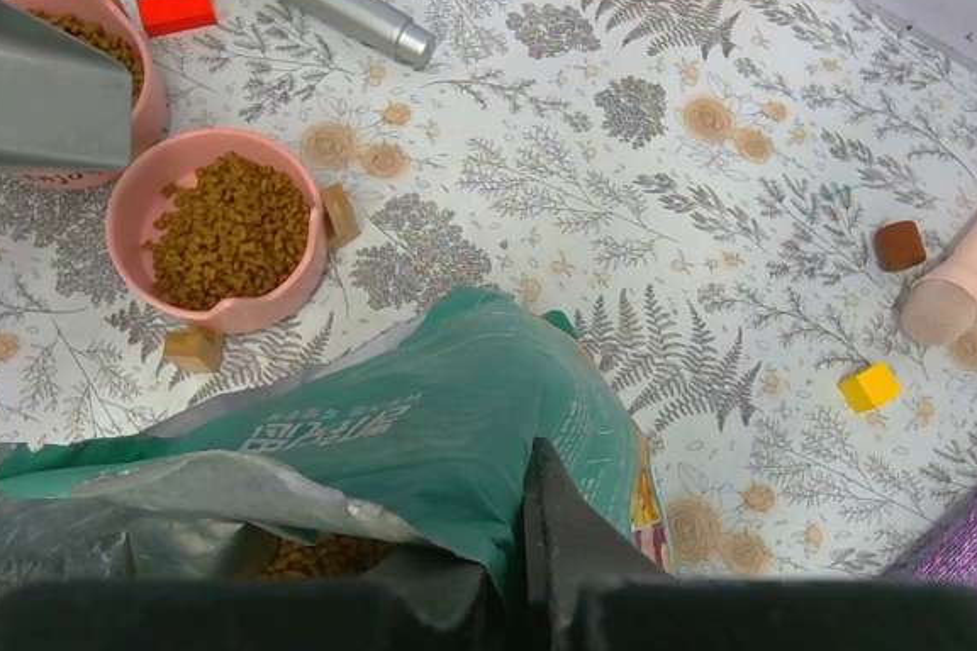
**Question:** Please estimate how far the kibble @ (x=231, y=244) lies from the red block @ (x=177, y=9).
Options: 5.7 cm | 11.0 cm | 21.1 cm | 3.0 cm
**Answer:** 21.1 cm

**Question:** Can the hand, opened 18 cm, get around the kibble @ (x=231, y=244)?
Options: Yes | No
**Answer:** Yes

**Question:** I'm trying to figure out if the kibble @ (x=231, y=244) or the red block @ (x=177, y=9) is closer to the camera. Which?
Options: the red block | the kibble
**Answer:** the kibble

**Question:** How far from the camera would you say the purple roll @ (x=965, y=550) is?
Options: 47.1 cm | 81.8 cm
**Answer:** 47.1 cm

